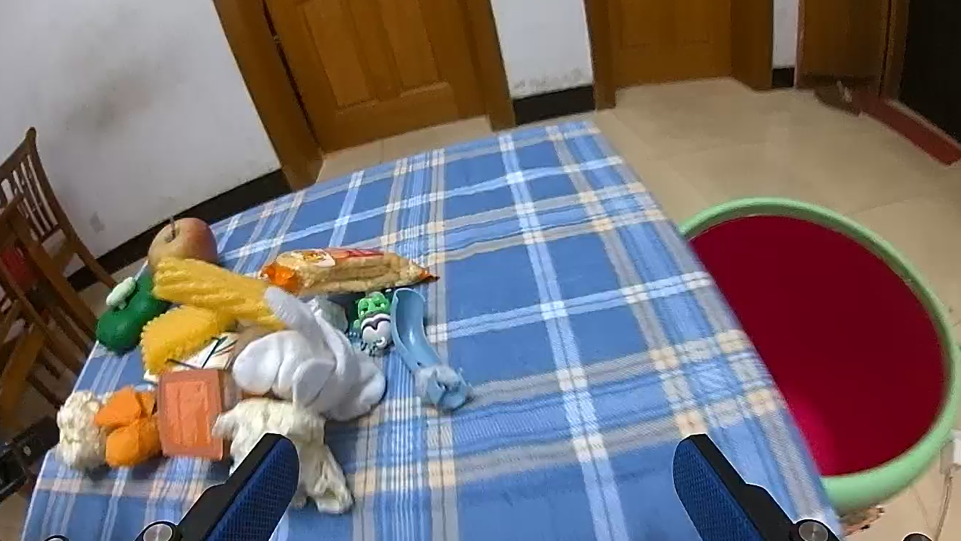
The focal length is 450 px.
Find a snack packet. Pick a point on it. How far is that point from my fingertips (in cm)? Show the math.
Where the fingertips would meet: pixel (493, 431), depth: about 12.9 cm
Snack packet: pixel (348, 268), depth: about 25.3 cm
Ahead = object depth - fingertip depth = 25.3 - 12.9 = 12.4 cm
Right of the fingertips: about -8.4 cm
Down from the fingertips: about -6.0 cm
Distance = sqrt(ahead^2 + right^2 + down^2) = sqrt(12.4^2 + (-8.4)^2 + (-6.0)^2) = 16.1 cm
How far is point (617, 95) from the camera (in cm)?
181.8
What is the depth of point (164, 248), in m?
0.313
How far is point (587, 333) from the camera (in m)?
0.230
